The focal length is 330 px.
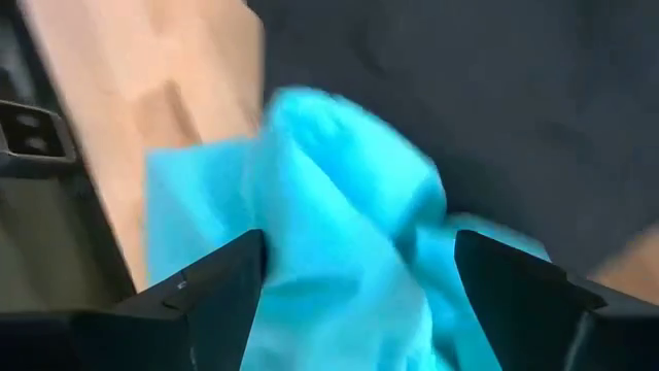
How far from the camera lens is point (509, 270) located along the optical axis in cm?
7.9

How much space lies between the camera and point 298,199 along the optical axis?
108 millimetres

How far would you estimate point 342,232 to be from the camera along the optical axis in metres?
0.112

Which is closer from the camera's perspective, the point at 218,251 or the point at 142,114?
the point at 218,251

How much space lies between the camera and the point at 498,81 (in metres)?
0.176

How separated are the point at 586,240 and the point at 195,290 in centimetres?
20.7

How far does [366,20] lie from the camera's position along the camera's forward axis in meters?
0.191

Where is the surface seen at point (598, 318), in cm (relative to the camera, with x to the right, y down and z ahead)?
(4.6, 2.3, 5.6)

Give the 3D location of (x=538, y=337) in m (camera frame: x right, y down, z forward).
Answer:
(0.044, 0.032, 0.071)

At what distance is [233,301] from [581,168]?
0.610 feet

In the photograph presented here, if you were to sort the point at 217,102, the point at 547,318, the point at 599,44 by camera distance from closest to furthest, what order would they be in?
the point at 547,318
the point at 599,44
the point at 217,102

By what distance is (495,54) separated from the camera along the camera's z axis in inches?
6.97

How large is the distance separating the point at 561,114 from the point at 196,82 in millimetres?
237

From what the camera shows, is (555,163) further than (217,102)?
No

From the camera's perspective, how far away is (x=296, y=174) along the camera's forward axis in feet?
0.353

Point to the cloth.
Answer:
[340, 186]

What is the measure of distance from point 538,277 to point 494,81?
136 mm

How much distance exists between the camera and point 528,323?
0.240ft
